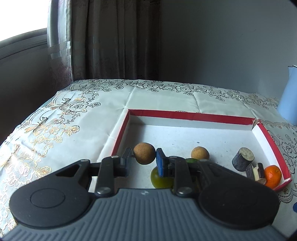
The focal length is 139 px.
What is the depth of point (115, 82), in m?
0.526
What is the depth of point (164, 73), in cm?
120.1
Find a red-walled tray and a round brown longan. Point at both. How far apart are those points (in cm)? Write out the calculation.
Red-walled tray: at (187, 116), depth ≈ 27.5 cm
Round brown longan: at (144, 153), depth ≈ 13.5 cm
Difference in the image plane ≈ 9.7 cm
Depth difference = 27.5 − 13.5 = 14.0 cm
Straight-line distance = √(difference in the image plane² + depth difference²) = √(9.7² + 14.0²) = 17.0 cm
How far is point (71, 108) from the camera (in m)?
0.346
